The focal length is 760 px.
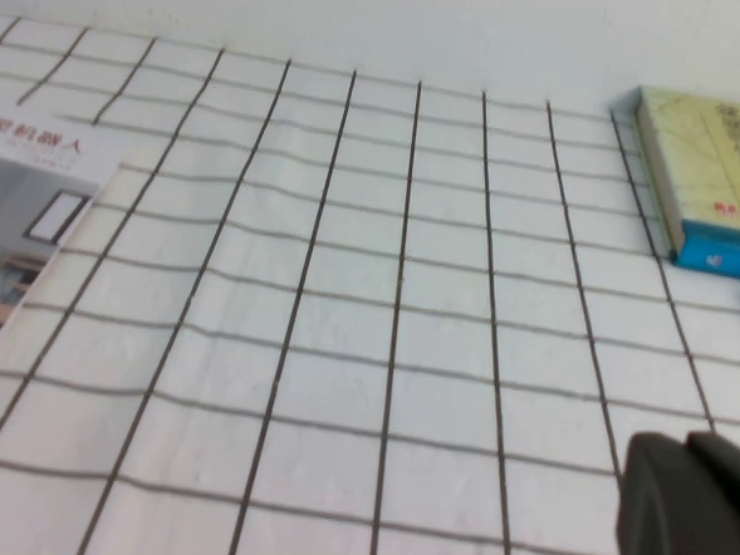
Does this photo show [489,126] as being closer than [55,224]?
No

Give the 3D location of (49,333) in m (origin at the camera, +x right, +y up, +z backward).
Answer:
(-0.135, -0.024, -0.325)

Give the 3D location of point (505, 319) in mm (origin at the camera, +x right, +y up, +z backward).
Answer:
(67, -21, -373)

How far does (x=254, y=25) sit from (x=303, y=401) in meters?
0.322

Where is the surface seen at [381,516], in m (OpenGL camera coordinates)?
(0.004, -0.088, -0.281)

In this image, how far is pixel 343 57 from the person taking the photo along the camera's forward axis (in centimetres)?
54.8

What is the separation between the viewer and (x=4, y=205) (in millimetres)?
381

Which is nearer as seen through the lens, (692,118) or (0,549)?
(0,549)

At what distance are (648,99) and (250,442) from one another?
1.272ft

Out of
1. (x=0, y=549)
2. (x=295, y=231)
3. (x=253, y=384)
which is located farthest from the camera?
(x=295, y=231)

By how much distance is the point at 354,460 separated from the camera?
298 millimetres

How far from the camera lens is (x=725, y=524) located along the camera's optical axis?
0.088 metres

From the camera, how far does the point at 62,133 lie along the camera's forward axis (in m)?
0.437

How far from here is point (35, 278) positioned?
0.346 metres

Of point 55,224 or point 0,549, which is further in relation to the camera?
point 55,224

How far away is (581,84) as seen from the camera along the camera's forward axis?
1.808ft

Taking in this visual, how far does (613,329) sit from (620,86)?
243 millimetres

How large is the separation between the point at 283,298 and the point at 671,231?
232 millimetres

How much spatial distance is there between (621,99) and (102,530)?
1.495 ft

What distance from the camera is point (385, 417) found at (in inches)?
12.46

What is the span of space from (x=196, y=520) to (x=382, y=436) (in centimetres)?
8.0

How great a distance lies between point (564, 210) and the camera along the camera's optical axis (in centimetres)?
45.6

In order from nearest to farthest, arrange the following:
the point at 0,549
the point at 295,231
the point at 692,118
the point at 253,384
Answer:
the point at 0,549
the point at 253,384
the point at 295,231
the point at 692,118
